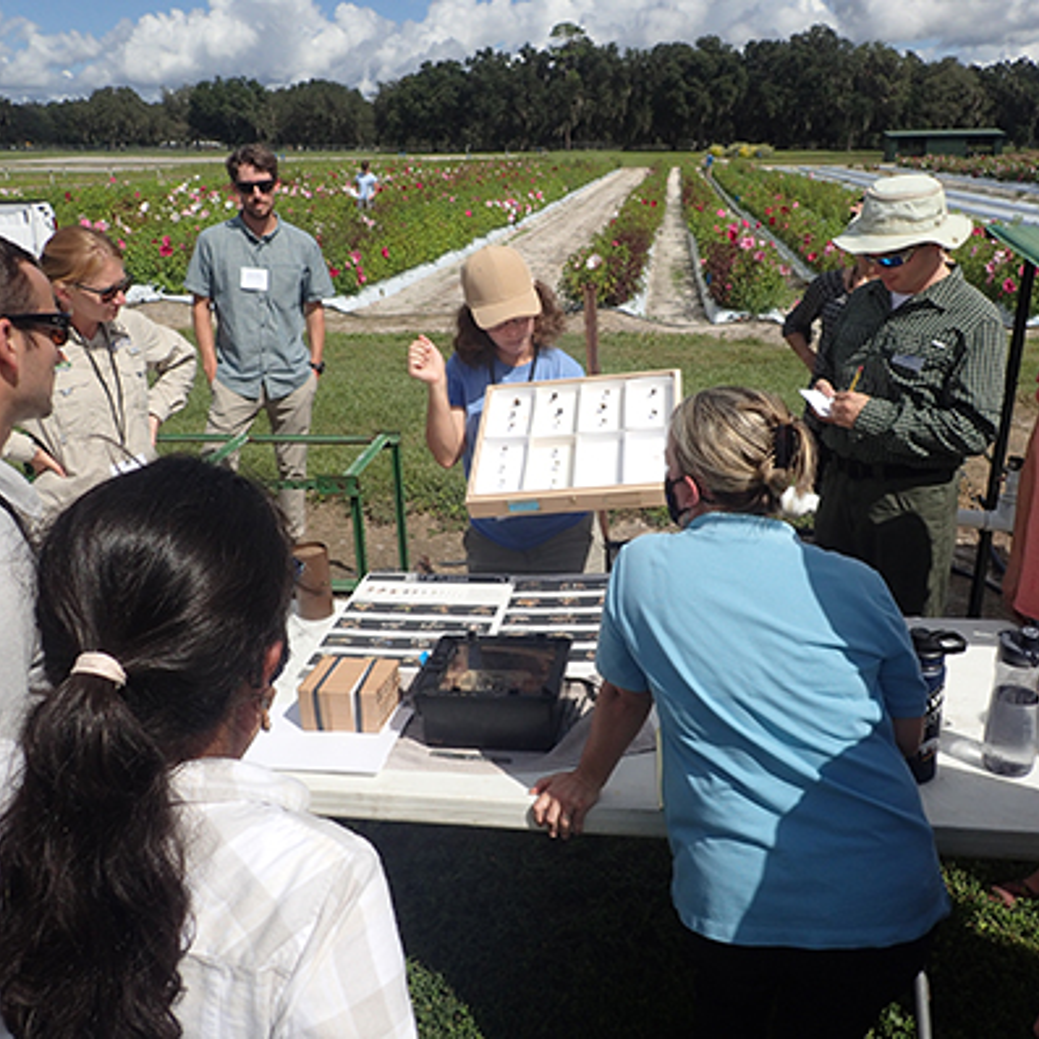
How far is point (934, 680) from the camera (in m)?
1.941
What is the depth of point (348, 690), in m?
2.252
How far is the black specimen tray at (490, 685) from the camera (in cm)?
214.3
